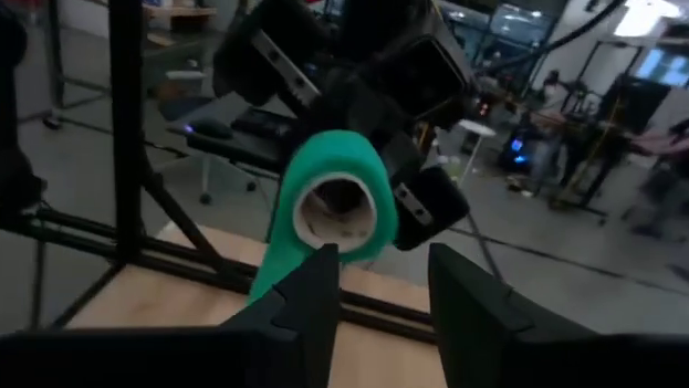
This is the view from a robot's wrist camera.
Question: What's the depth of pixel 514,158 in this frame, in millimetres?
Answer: Its depth is about 4424 millimetres.

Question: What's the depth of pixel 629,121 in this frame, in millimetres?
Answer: Its depth is about 3543 millimetres.

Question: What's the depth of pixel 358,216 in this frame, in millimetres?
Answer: Its depth is about 131 millimetres.

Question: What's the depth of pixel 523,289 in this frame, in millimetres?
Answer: Its depth is about 2440 millimetres.

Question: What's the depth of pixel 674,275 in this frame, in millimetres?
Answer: Its depth is about 3245 millimetres.

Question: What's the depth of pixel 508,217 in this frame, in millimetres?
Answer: Its depth is about 3445 millimetres.

